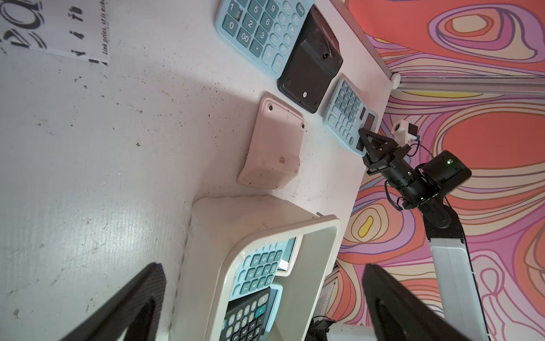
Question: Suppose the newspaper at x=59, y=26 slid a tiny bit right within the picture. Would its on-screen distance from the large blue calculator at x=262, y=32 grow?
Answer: no

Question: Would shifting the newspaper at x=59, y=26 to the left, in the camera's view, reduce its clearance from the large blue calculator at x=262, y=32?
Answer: no

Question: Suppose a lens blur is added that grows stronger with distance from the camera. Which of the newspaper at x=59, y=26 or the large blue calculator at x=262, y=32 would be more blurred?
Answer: the large blue calculator

